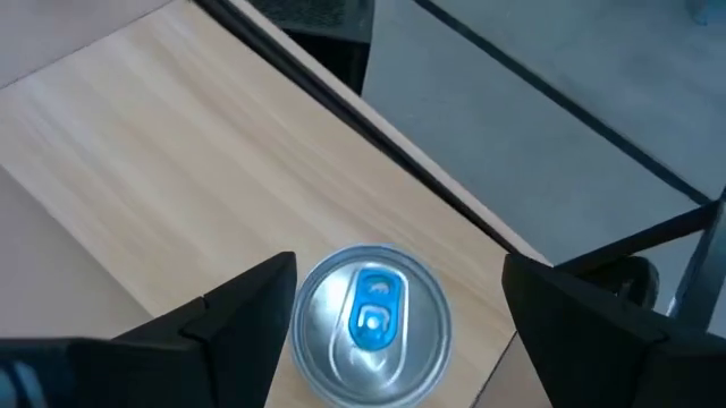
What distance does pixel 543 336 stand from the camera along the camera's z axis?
8.5 centimetres

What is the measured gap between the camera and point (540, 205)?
119.1cm

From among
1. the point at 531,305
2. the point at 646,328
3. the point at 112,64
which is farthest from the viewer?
the point at 112,64

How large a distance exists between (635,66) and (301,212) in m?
1.815

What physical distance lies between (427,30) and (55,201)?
1475 mm

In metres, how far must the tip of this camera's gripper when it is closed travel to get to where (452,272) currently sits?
0.164

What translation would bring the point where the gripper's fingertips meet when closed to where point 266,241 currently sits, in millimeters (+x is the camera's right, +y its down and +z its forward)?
(-82, 7, 146)

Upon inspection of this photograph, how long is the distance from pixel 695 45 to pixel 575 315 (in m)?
2.235

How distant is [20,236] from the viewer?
0.276 meters

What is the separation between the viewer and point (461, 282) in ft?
0.858

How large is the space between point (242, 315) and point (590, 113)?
63.53 inches

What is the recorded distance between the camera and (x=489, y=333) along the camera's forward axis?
0.250 meters

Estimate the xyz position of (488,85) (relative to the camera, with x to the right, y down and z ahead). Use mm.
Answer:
(449, -452, 1384)

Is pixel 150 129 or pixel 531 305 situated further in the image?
pixel 150 129

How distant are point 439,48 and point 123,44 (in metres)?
1.315

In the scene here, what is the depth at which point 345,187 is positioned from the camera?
283 mm

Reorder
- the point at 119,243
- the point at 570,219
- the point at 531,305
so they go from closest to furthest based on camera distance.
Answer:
the point at 531,305
the point at 119,243
the point at 570,219

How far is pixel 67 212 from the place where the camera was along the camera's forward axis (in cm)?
24.5

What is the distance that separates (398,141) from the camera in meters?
0.330

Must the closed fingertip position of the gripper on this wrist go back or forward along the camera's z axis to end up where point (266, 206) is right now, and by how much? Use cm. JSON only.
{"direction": "forward", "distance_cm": 15.7}

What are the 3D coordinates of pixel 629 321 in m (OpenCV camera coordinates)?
(0.047, 0.021, 0.066)

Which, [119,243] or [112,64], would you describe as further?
[112,64]

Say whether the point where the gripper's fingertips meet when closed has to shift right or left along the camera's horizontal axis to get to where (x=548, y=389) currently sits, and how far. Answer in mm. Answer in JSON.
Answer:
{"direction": "right", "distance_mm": 31}

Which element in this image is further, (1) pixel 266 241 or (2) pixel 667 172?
(2) pixel 667 172

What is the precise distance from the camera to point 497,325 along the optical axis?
253mm

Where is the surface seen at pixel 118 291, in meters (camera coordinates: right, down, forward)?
(-0.184, 0.064, 0.268)
